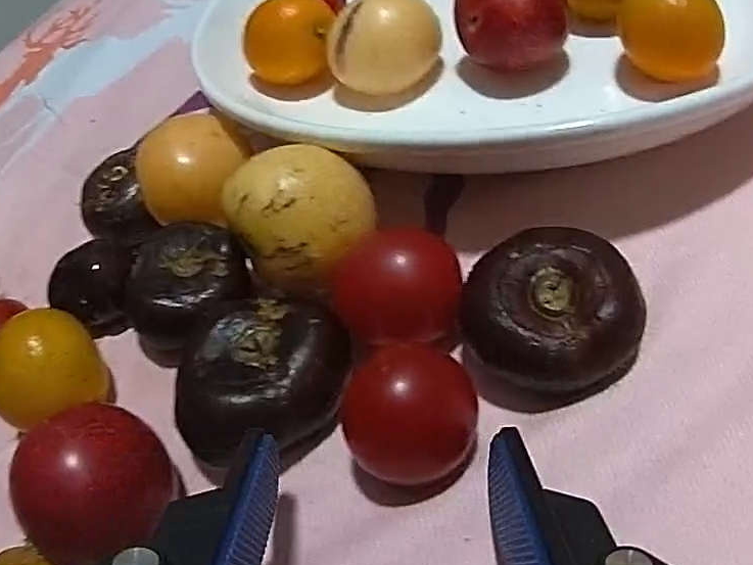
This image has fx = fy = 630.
the dark purple fruit seen at column 554, row 316, width
In inches, please. Just the number. 1.6
Could you tell me how far apart the dark purple fruit seen at column 554, row 316 and the orange seen at column 673, row 35 really are? In inches, please. Just the number. 4.0
